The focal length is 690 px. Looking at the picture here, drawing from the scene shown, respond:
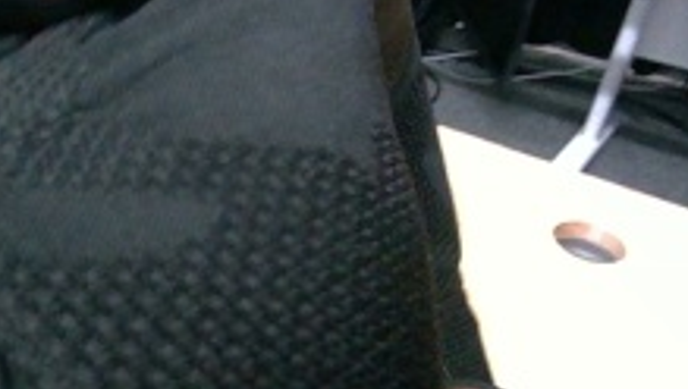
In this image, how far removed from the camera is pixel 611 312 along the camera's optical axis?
45.1 cm

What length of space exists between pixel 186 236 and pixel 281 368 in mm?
16

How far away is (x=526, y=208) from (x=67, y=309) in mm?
504

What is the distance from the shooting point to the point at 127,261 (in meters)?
0.064

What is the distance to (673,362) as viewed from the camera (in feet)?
1.382

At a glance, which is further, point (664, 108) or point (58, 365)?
point (664, 108)

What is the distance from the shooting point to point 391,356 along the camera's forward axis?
0.236ft

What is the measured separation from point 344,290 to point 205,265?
1.5 centimetres

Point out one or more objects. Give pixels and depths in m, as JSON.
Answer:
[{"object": "knit fabric", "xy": [205, 280], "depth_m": 0.065}]

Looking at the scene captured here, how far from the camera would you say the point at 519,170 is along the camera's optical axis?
580 mm

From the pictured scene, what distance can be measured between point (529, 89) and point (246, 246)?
7.040 ft

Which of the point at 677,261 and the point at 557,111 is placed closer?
the point at 677,261

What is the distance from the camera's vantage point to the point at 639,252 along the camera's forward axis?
0.506m

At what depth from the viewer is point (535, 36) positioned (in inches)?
86.70

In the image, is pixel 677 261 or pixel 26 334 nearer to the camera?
pixel 26 334

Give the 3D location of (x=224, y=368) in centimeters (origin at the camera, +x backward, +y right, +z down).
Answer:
(-6.1, -1.1, 1.6)

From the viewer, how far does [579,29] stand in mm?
2133

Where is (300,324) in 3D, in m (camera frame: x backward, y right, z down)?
(-0.067, -0.004, 0.013)
